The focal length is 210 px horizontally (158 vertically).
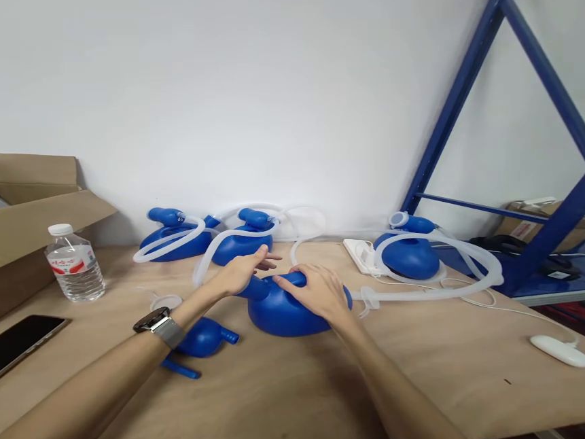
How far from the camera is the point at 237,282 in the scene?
30.9cm

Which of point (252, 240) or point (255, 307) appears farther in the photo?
point (252, 240)

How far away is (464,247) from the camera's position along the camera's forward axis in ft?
1.817

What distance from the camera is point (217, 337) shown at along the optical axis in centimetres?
32.2

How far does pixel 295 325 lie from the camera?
37.9 centimetres

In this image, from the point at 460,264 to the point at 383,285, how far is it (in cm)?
33.9

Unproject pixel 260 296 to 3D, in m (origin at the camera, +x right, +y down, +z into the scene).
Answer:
(-0.062, 0.186, 0.381)

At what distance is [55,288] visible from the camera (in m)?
0.415

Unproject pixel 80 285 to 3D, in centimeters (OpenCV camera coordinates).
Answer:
(-42.6, 17.7, 35.8)

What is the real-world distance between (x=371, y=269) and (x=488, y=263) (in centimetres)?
22.9

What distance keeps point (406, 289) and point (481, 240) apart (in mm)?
627

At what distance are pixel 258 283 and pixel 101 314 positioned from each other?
0.330 metres

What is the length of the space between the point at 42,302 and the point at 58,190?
1.244 feet

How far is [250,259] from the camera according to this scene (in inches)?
13.03

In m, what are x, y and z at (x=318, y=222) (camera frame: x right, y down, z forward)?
(0.087, 0.013, 0.812)

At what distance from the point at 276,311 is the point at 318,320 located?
0.241 ft

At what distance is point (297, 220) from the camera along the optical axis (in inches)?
31.21

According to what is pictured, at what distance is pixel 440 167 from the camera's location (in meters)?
0.943

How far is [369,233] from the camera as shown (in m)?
0.918

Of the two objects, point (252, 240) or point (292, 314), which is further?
point (252, 240)
